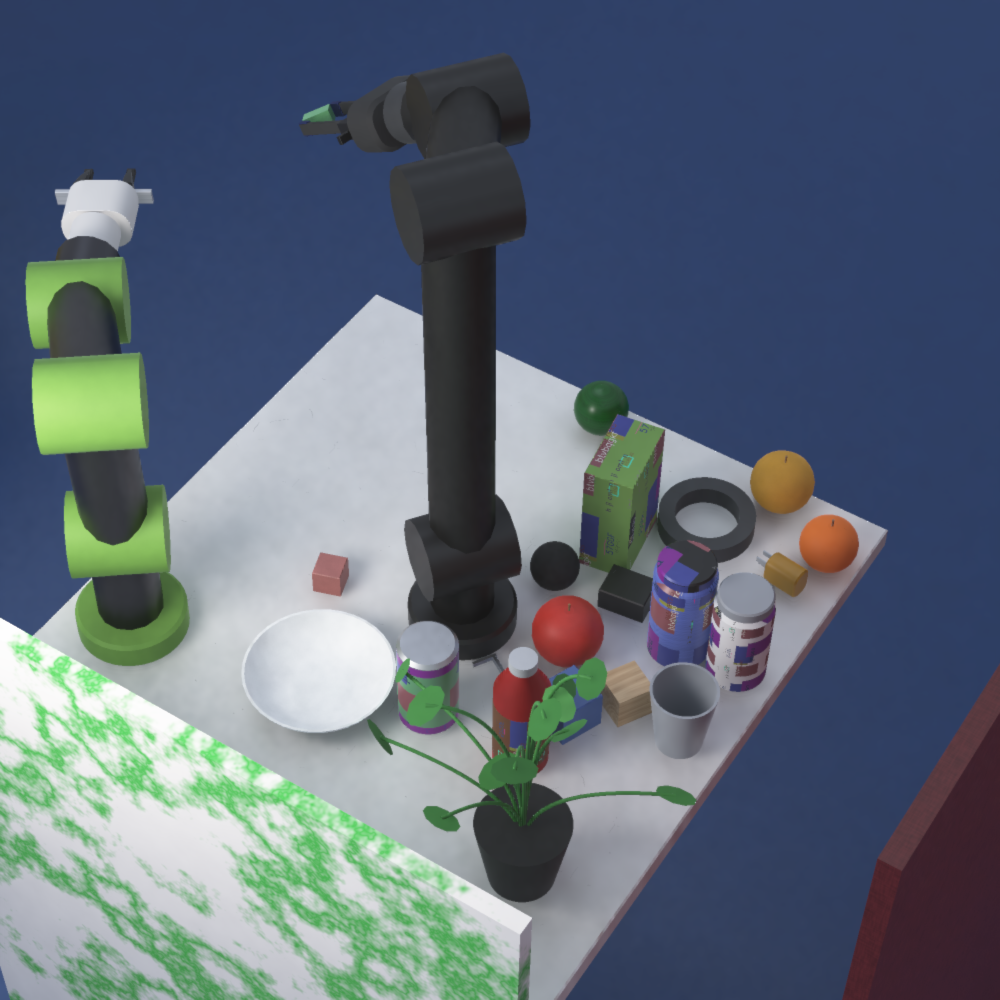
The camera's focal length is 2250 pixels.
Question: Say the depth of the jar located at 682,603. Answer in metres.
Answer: The camera is 2.40 m from the jar located at 682,603.

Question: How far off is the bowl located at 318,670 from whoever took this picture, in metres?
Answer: The camera is 2.48 m from the bowl located at 318,670.

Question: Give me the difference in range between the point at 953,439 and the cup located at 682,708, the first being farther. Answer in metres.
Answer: Depth difference is 1.32 m.

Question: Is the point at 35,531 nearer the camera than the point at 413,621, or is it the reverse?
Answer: The closer one is the point at 413,621.

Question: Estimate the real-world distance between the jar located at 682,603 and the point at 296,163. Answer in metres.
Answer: I'd say 2.03 m.

